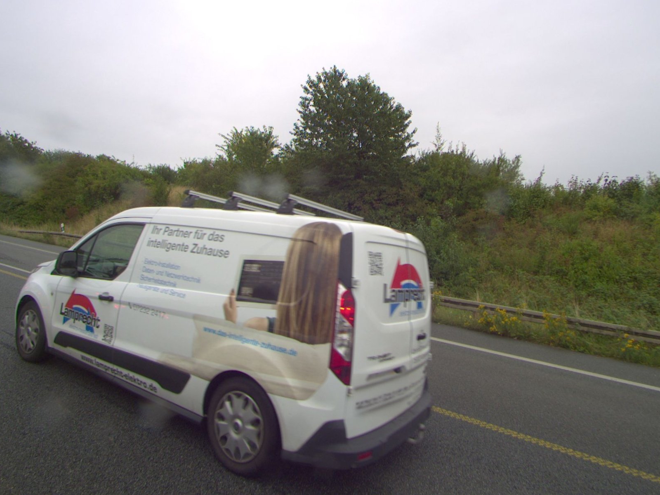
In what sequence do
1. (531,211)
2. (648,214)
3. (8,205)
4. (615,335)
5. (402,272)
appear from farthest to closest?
(8,205) → (531,211) → (648,214) → (615,335) → (402,272)

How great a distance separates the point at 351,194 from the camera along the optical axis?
73.6 feet

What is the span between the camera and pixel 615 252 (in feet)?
50.9

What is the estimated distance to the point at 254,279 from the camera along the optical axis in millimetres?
2811

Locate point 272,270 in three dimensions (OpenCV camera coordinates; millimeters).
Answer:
(-386, 150, 2738)

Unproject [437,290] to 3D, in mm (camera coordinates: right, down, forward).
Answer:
(810, 313, 3049)

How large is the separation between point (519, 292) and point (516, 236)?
4280 millimetres

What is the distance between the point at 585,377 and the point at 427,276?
6061mm

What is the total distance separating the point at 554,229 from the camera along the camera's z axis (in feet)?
60.1

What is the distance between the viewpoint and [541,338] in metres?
10.6

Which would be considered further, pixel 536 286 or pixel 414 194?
pixel 414 194

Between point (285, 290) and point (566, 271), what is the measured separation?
15.6 m

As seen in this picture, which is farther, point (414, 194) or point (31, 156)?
point (31, 156)

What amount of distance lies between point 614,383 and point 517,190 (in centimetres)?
1479

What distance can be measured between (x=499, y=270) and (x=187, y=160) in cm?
3944

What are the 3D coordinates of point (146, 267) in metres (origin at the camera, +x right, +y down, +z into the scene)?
(-1.53, 0.16, 3.44)

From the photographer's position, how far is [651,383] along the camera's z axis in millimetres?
7173

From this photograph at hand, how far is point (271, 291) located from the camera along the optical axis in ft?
8.82

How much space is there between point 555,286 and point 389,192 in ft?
31.2

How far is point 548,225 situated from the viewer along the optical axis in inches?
745

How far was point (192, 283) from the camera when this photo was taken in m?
3.12

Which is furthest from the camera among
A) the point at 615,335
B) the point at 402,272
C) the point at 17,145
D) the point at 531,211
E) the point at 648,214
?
the point at 17,145

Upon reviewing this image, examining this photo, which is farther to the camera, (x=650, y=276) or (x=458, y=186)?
(x=458, y=186)
